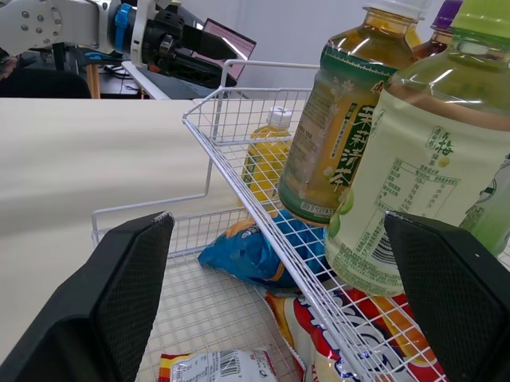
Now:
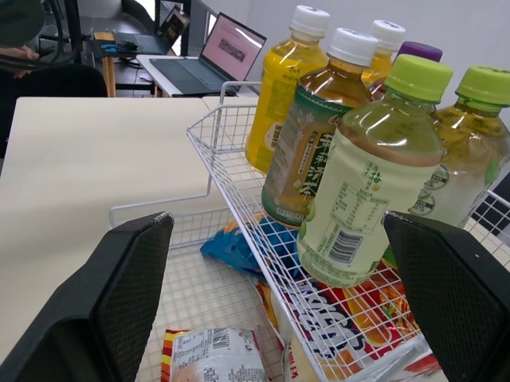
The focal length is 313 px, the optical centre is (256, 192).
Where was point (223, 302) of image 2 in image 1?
[227, 317]
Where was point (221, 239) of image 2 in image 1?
[224, 244]
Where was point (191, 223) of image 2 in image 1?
[187, 228]
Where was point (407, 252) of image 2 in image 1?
on the gripper
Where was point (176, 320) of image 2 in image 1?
[173, 342]
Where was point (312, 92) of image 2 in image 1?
[349, 53]
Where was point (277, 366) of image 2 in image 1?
out of view
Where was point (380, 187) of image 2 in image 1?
[450, 161]
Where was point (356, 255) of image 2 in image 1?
hidden
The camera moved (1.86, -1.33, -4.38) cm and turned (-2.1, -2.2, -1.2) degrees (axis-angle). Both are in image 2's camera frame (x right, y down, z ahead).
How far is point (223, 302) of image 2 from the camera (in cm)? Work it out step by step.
Match in image 1: (227, 317)
Lens distortion: small
Without the rotation = (227, 317) rotated by (2.1, 2.2, 1.2) degrees = (237, 303)
Disparity in x = 237 - 223 = 14 px
Pixels from centre = 237 - 256 = -19 px
Depth = (focal length × move right - pixels from centre × move ahead) / disparity = (313 × 1.86 - (-19) × (-4.38)) / 14 = (582.18 - 83.22) / 14 = 498.96 / 14 = 35.6 cm
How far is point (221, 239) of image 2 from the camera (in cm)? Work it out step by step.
Match in image 1: (224, 244)
Lens distortion: small
Without the rotation = (224, 244) rotated by (2.1, 2.2, 1.2) degrees = (235, 232)
Disparity in x = 235 - 221 = 14 px
Pixels from centre = 235 - 256 = -21 px
Depth = (focal length × move right - pixels from centre × move ahead) / disparity = (313 × 1.86 - (-21) × (-4.38)) / 14 = (582.18 - 91.98) / 14 = 490.2 / 14 = 35.0 cm
